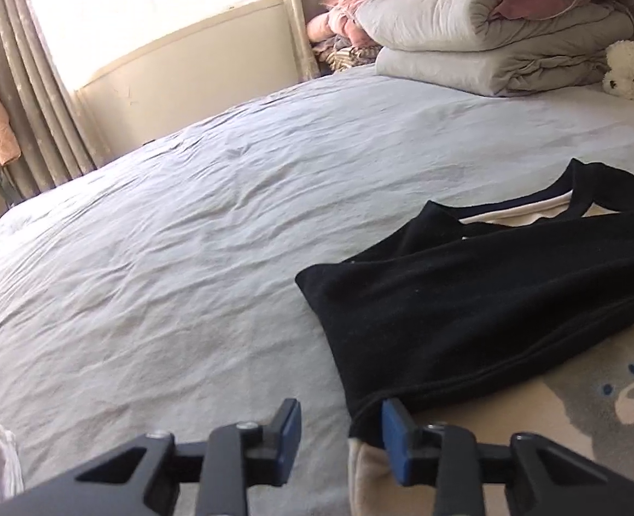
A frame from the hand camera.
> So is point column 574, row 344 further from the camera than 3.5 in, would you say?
Yes
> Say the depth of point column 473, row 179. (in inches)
14.7 in
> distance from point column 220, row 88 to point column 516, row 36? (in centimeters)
197.9 cm
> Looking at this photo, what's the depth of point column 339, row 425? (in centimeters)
18.6 cm
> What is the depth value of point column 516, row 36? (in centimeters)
58.4 cm
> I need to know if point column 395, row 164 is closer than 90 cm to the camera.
Yes
